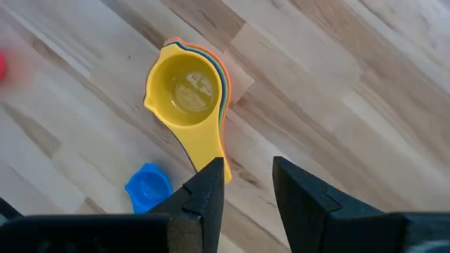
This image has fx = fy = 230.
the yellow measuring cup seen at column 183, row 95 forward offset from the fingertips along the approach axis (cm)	15
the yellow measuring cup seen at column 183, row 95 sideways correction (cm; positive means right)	-6
